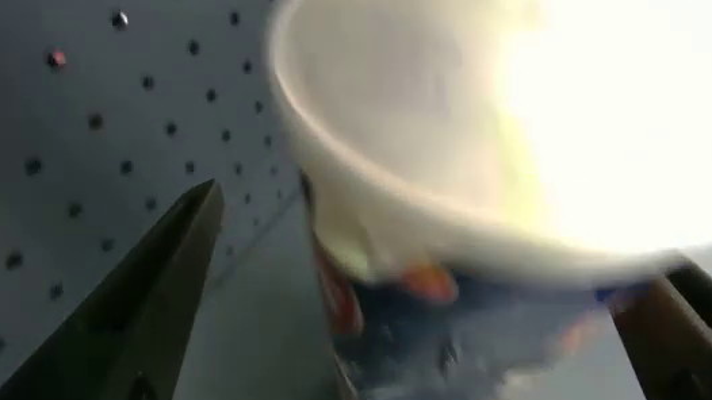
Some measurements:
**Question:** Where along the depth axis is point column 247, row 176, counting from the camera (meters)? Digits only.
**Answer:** 0.261

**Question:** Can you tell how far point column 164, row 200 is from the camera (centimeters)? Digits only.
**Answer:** 21.3

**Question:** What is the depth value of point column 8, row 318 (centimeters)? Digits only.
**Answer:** 16.8

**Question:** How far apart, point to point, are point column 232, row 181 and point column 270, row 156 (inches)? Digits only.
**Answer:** 1.3

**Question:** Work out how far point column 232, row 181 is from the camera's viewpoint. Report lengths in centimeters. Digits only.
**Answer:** 25.0

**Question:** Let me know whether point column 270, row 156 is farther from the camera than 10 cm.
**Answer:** Yes.

